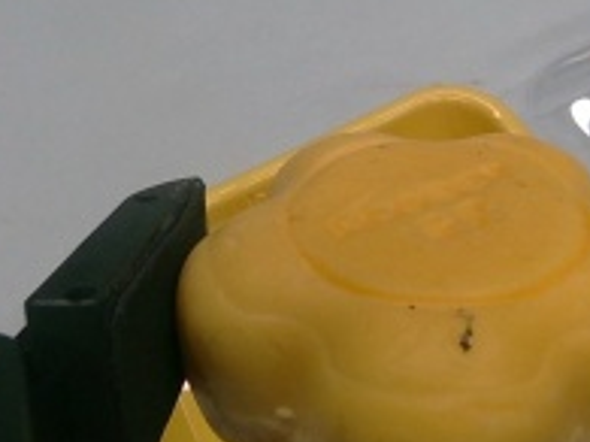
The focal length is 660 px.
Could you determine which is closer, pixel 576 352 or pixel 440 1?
pixel 576 352

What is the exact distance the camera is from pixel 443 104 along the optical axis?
0.18 m

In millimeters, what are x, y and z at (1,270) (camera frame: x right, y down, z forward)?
(-87, 15, 207)

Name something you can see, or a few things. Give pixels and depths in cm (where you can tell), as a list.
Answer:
- yellow flower-shaped soap bar [443, 307]
- yellow soap dish [428, 110]: 17.9 cm

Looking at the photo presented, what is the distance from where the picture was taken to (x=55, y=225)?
0.21m

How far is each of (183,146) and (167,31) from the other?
5.5 centimetres

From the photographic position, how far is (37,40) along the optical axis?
25.4 centimetres

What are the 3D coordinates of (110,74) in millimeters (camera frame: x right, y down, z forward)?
(-66, -53, 242)

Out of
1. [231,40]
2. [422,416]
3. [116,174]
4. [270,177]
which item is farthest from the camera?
[231,40]

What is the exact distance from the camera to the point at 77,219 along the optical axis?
0.700ft

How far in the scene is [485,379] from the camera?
2.42 inches

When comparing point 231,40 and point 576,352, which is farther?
point 231,40

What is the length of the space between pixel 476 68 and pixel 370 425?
19.1cm

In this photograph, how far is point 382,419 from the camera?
0.203 feet

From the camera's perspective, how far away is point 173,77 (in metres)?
0.24

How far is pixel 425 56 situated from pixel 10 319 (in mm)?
160

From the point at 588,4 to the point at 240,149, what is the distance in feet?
0.47

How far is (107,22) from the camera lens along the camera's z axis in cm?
25.5
